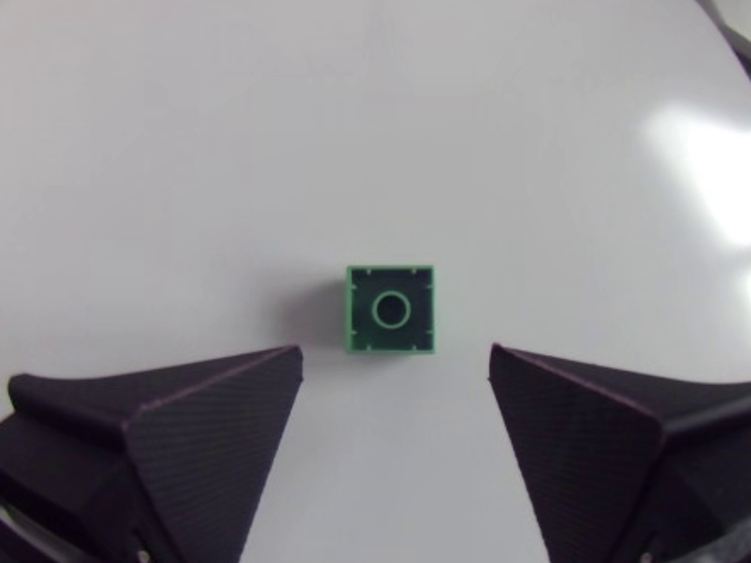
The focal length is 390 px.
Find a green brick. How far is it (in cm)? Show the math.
Position in the image: (388, 290)
Edge pixels: (345, 309), (432, 309)
Size in pixels = 432 − 345 = 87 px
Physical size ≈ 3.1 cm
Depth = focal length × physical size / size in pixels = 390 × 3.1 / 87 = 13.9 cm
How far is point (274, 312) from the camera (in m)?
0.155
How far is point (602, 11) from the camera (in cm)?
19.3
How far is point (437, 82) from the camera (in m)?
0.176
